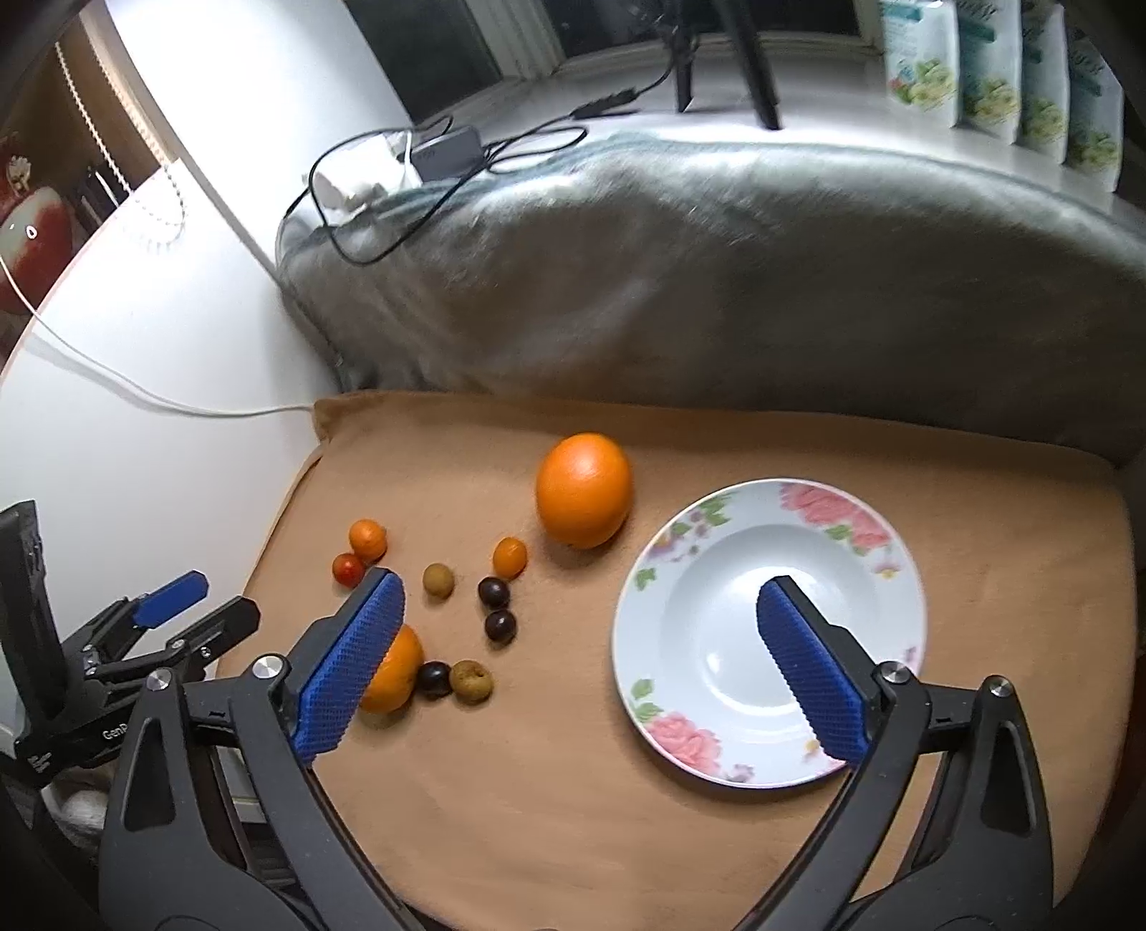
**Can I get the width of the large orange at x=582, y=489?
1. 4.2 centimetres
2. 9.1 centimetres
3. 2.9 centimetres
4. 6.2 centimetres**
4. 6.2 centimetres

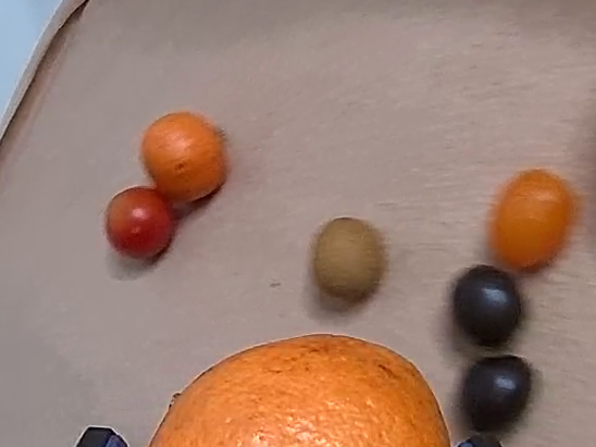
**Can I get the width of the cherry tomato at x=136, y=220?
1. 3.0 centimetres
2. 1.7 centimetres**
1. 3.0 centimetres

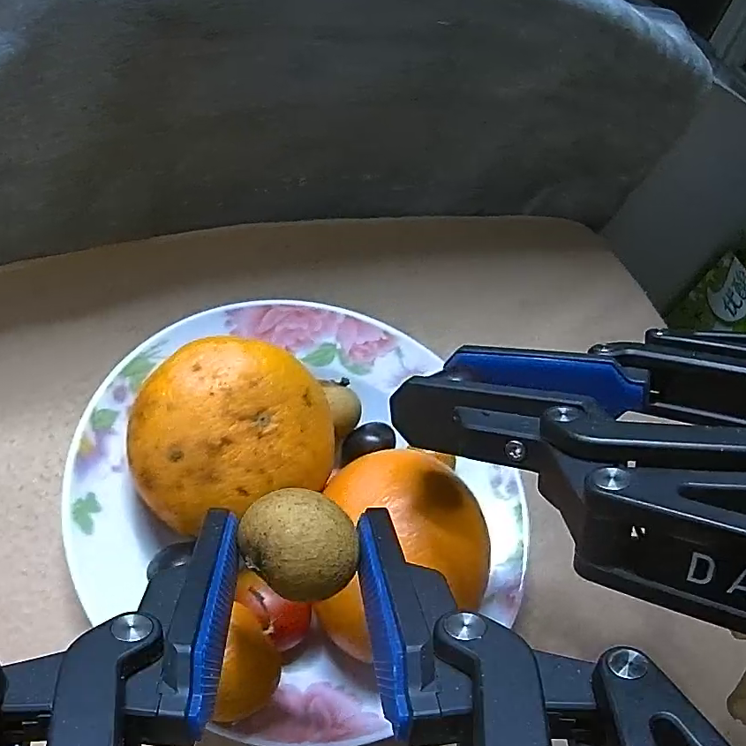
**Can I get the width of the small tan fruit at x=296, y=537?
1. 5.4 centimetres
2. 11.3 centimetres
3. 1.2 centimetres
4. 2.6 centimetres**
4. 2.6 centimetres

